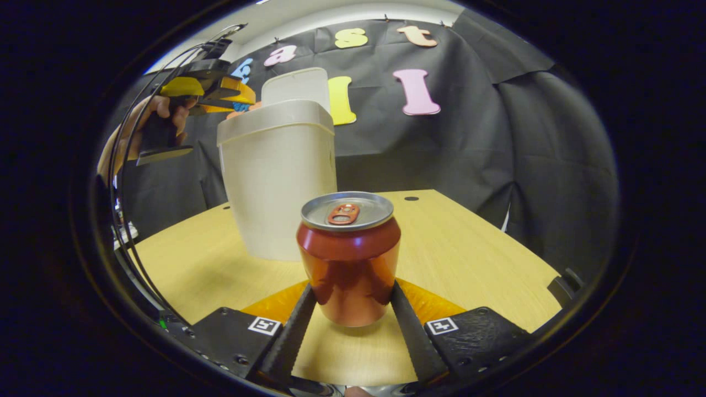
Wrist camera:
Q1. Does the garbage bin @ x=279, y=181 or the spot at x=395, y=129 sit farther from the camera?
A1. The spot at x=395, y=129

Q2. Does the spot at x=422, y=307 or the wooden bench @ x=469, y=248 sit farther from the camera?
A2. The wooden bench @ x=469, y=248

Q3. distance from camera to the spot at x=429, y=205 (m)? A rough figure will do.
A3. Around 0.56 metres

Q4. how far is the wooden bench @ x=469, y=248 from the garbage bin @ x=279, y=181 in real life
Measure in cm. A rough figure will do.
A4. Around 36 centimetres

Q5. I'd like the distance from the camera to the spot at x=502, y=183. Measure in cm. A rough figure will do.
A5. Around 61 centimetres

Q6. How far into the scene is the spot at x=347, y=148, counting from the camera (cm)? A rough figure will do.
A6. Around 74 centimetres

